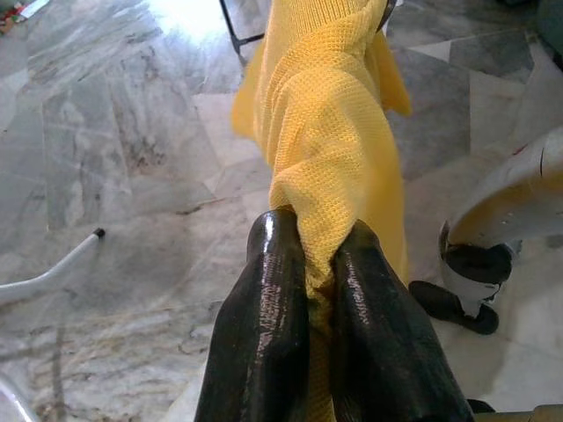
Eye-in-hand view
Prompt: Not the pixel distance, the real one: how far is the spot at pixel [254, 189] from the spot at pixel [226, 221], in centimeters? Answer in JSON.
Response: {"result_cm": 12.4}

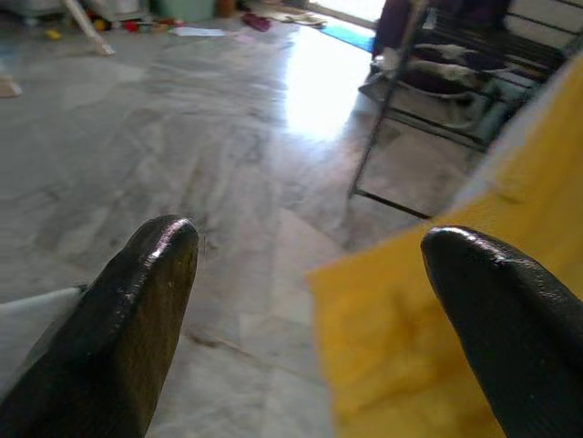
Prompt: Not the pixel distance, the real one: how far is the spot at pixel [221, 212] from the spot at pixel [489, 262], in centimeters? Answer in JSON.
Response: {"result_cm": 103.9}

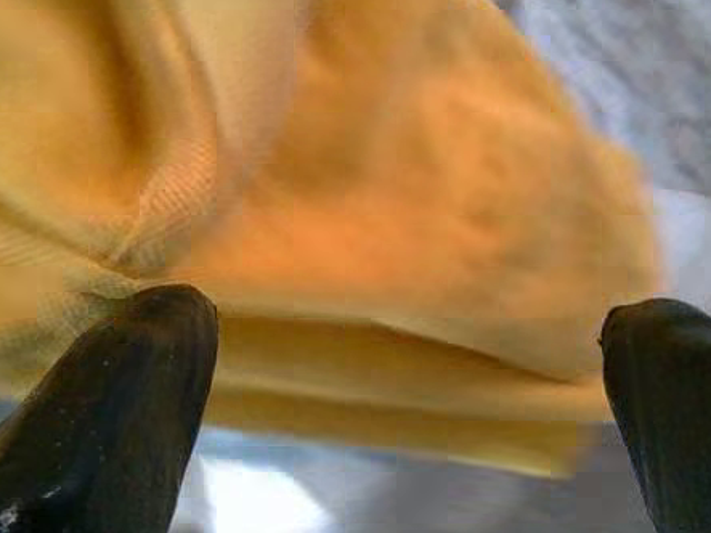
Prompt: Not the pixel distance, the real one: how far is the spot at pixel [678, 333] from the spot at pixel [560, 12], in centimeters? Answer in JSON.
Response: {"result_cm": 83.9}

